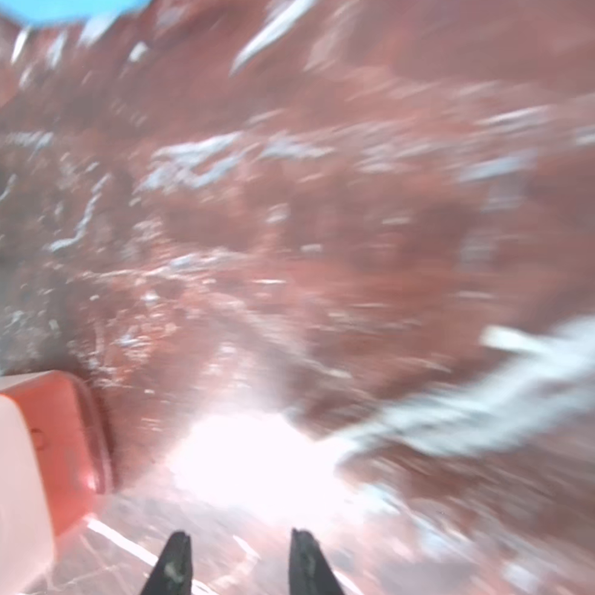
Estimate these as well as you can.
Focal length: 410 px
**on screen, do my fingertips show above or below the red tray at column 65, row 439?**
below

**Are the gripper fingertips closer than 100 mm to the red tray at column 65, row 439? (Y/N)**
Y

